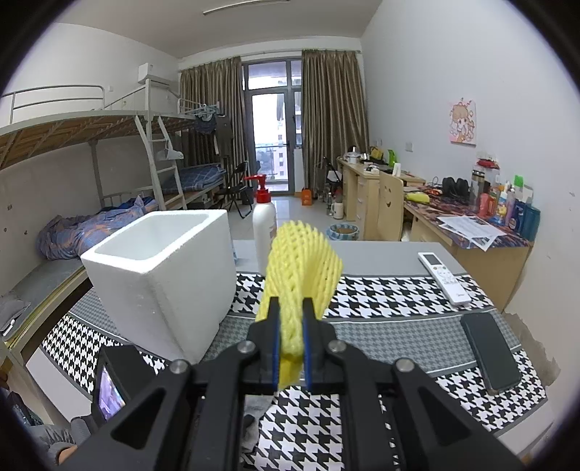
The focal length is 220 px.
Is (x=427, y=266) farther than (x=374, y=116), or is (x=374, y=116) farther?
(x=374, y=116)

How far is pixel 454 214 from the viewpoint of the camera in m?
0.78

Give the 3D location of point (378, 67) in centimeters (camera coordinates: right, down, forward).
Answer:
(121.7, -247.3, 213.3)

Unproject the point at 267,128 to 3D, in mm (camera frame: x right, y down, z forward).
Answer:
(-417, -2106, 3559)

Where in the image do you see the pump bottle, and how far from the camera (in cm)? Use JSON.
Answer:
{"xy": [264, 225], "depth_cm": 40.0}

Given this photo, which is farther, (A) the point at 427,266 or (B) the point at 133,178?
(B) the point at 133,178

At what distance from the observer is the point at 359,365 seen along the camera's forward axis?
6.8 cm

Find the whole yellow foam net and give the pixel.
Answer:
(301, 275)

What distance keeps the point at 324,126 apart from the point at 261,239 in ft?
11.59

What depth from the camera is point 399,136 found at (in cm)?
205.3

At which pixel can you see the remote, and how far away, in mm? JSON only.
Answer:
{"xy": [444, 277], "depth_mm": 373}

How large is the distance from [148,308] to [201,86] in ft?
14.38

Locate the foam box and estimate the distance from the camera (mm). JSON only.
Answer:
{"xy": [160, 268], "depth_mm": 189}

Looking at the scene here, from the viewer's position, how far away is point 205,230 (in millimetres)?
266

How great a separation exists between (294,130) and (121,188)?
2.93 meters

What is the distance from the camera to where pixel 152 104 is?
249.8 centimetres

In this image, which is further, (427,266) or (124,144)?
(124,144)

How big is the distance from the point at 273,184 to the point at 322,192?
0.99 meters

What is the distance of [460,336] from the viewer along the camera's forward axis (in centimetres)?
25.9

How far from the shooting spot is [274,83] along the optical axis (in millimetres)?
3186

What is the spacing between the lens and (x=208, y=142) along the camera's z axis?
3487 mm
